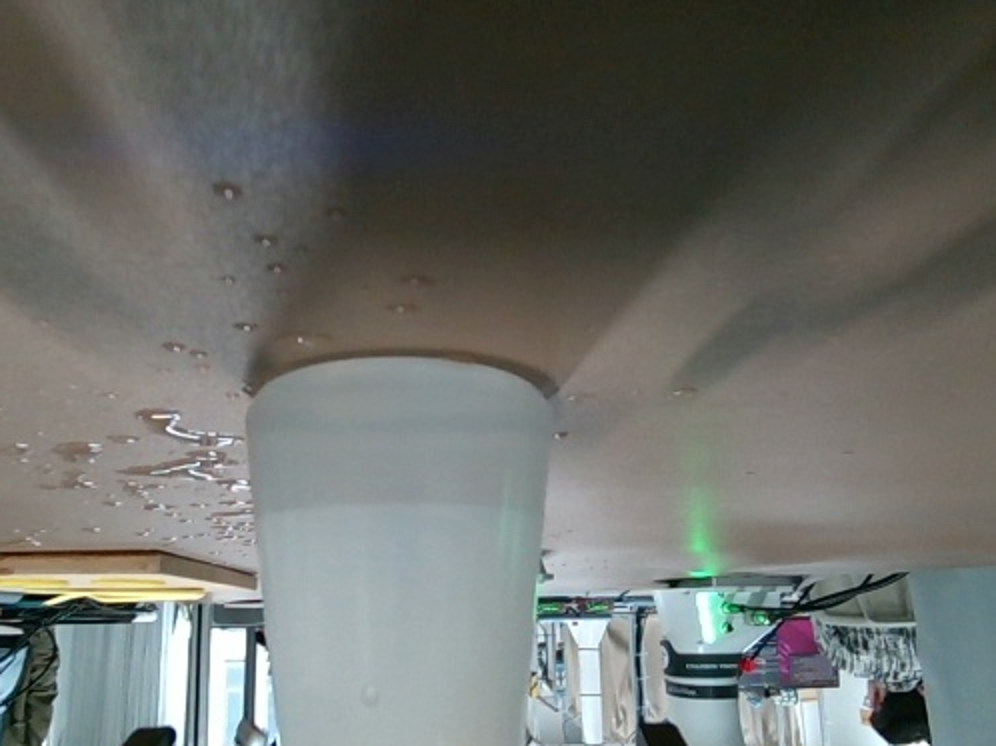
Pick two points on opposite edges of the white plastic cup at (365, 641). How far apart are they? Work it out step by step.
Actual size ≈ 5.5 cm
Endpoints: (269, 641), (531, 641)
Size in the image = 531 − 269 = 262 px
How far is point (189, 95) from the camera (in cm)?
7.6
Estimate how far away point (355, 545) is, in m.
0.15
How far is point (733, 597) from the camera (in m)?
1.20
